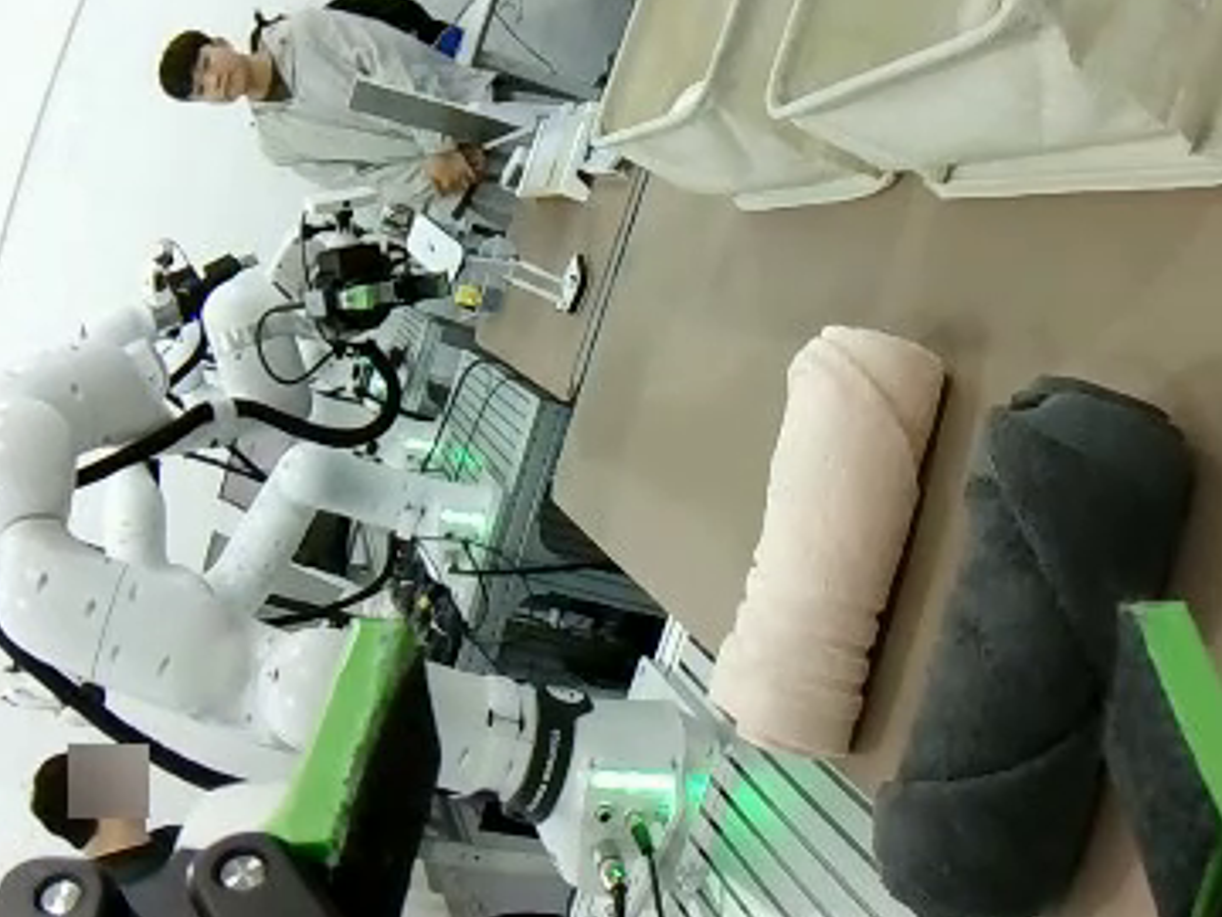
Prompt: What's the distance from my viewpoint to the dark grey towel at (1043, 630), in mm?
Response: roughly 416 mm

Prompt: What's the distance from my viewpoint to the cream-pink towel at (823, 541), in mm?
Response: roughly 593 mm

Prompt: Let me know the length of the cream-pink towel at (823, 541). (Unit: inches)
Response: roughly 8.4 in

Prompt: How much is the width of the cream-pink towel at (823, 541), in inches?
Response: roughly 3.0 in

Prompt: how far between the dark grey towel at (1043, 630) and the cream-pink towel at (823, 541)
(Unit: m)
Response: roughly 0.192 m

